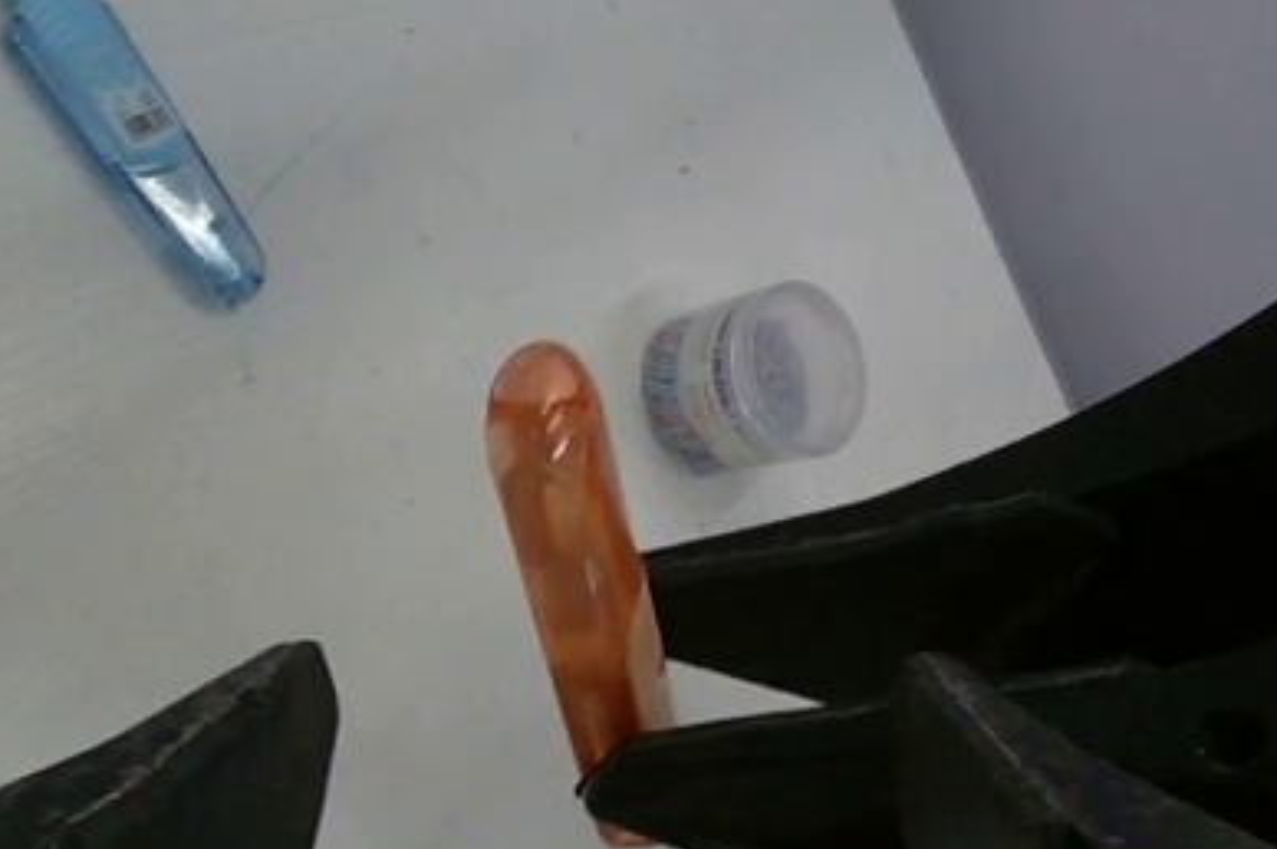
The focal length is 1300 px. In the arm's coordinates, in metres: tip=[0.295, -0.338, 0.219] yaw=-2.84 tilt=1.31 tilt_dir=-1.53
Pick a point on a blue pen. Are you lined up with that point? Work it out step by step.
Blue pen: pixel (67, 34)
Going straight down, the gripper lands at: (585, 682)
Error right in the picture ≈ -0.022 m
Error up in the picture ≈ 0.182 m
Picture right, in the arm's axes = (cos(yaw), sin(yaw)) = (cos(-2.84), sin(-2.84)) = (-0.955, -0.297)
Picture up, in the arm's axes = (-sin(yaw), cos(yaw)) = (0.297, -0.955)
Move = error right * picture right + error up * picture up = -0.022 * (-0.955, -0.297) + 0.182 * (0.297, -0.955) = (0.075, -0.167) m
New position = tip + move = (0.295, -0.338) + (0.075, -0.167) = (0.370, -0.505) m
Distance to move = sqrt(0.075^2 + (-0.167)^2) = 0.183 m
Lined up (within 0.02 m)? 0.183 >= 0.02, so no
